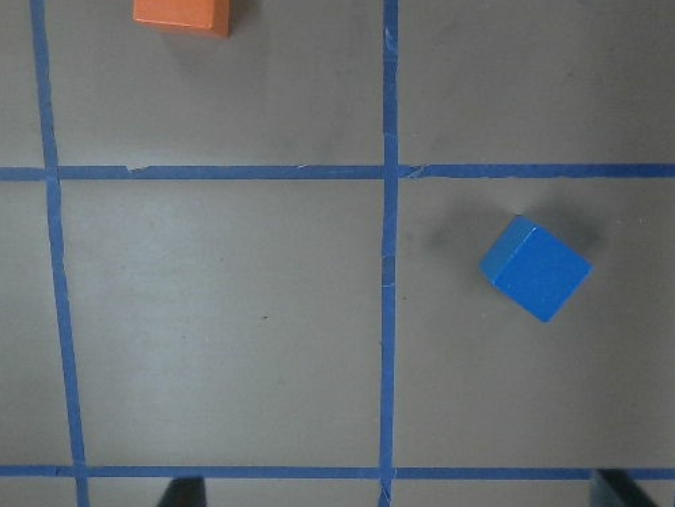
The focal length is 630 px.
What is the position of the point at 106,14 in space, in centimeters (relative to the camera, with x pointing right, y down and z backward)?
(-15.9, -16.5, -43.9)

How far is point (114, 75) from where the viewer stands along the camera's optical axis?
448 mm

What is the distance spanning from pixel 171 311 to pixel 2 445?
183mm

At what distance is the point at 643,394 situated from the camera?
483mm

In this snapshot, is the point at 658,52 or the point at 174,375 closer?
the point at 658,52

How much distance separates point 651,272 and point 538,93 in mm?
158

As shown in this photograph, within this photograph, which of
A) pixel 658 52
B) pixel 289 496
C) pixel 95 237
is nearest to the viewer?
pixel 658 52

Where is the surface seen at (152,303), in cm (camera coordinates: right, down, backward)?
(-14.0, 3.8, -48.1)

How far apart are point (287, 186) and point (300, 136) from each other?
0.122ft

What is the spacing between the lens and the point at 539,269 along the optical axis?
41.6 centimetres

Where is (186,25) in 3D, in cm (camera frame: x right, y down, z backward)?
(-9.3, -14.1, -39.3)

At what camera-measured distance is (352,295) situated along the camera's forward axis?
18.68 inches

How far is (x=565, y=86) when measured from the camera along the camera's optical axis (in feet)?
1.44

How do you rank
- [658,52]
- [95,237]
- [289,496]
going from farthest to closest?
[289,496], [95,237], [658,52]

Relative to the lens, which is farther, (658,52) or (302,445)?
(302,445)

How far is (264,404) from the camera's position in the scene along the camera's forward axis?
0.49 m

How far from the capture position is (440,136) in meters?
0.45

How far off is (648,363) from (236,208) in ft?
1.09

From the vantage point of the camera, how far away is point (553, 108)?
0.44 m

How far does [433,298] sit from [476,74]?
16.4cm

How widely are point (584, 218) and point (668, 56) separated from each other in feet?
0.40

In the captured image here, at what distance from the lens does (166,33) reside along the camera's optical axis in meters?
0.44

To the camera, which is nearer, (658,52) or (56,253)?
(658,52)
